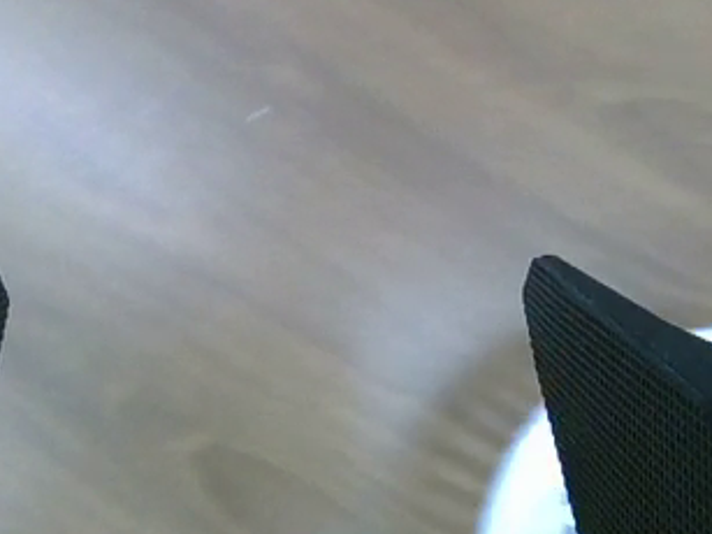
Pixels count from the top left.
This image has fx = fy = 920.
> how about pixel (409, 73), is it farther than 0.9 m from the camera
nope
